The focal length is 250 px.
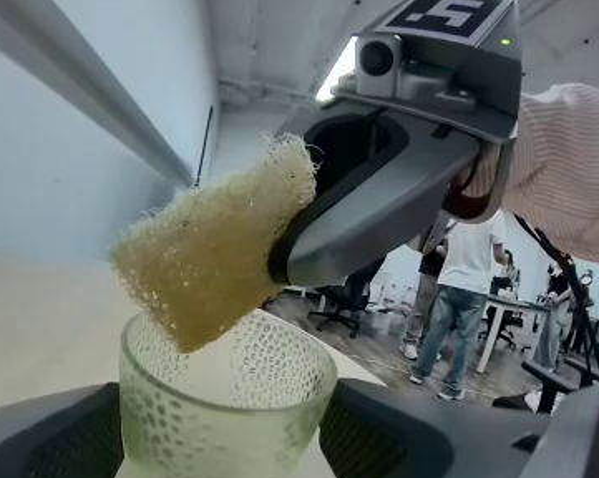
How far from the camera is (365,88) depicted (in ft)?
0.440

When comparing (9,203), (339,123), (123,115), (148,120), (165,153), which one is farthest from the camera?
(165,153)

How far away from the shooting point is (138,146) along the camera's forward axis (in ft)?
4.759

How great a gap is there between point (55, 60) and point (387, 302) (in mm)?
4038

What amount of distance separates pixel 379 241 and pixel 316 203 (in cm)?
2.7

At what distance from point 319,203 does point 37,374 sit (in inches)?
8.81

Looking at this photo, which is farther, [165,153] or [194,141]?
[194,141]

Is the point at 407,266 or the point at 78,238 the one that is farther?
the point at 407,266

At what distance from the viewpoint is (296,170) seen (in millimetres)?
77

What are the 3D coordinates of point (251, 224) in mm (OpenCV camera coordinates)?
(-14, -4, 75)

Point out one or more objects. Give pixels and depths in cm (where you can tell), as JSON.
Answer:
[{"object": "translucent pale green dimpled cup", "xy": [219, 443]}, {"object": "sponge", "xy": [213, 246], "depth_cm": 7.0}]

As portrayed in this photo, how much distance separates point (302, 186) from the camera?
3.16 inches

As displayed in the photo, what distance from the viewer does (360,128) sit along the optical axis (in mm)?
131

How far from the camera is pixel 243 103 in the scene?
3869 mm

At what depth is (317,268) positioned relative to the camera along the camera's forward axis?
0.084 m

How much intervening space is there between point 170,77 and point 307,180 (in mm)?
1952

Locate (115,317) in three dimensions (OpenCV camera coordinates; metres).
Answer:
(-0.229, 0.101, 0.249)

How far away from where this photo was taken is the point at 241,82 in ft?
10.653
